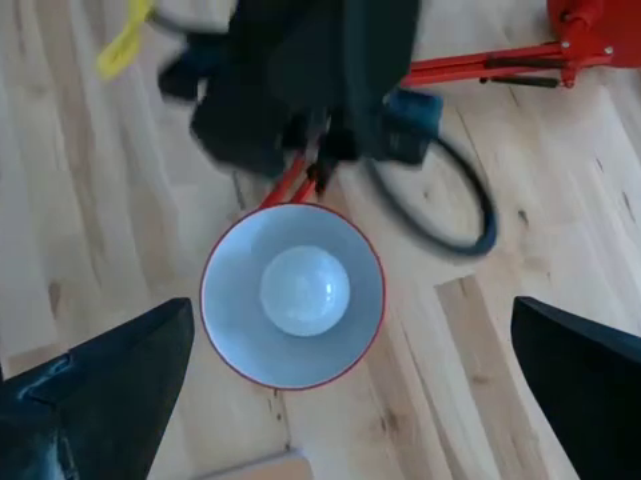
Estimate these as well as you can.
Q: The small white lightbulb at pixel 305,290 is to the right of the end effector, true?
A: no
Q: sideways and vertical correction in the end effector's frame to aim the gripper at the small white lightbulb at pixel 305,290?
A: 1.6 centimeters left, 7.5 centimeters down
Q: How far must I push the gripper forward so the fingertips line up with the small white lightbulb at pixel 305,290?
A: 16.1 centimeters
